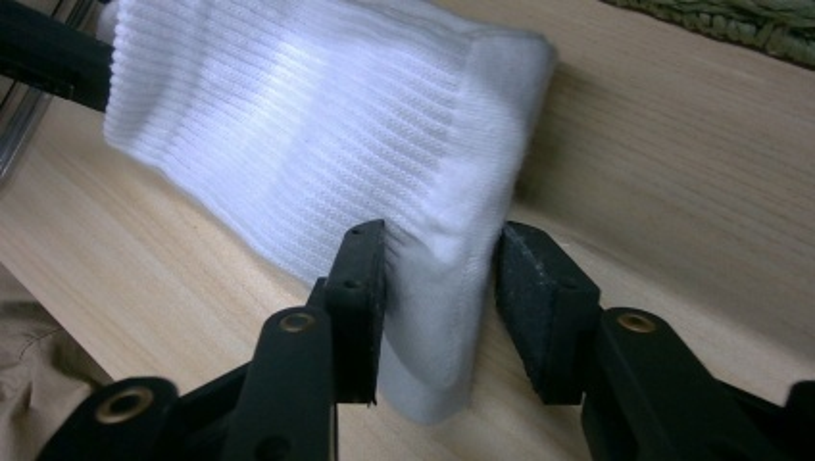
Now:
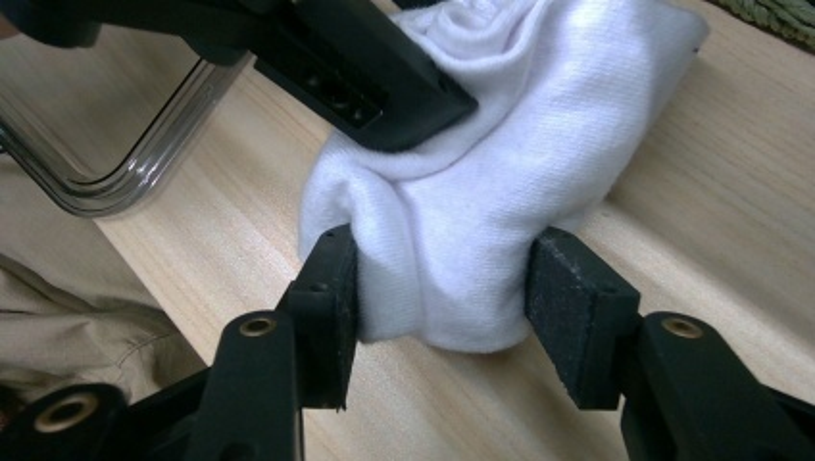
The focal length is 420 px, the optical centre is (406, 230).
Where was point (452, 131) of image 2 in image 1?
moved
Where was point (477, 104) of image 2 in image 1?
moved
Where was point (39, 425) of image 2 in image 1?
on the gripper
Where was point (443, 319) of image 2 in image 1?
moved
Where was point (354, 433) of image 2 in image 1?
[180, 351]
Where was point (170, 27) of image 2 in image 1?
moved
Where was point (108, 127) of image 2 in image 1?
out of view
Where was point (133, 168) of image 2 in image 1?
out of view
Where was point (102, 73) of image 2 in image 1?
out of view
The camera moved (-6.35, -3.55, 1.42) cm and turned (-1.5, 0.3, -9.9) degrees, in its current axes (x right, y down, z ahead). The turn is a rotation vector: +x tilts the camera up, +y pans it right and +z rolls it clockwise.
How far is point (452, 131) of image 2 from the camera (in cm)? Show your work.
Same point in image 1: it moved, so can't triangulate
Estimated depth ≈ 9.0 cm
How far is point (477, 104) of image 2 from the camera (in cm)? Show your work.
Same point in image 1: it moved, so can't triangulate
Estimated depth ≈ 8.7 cm
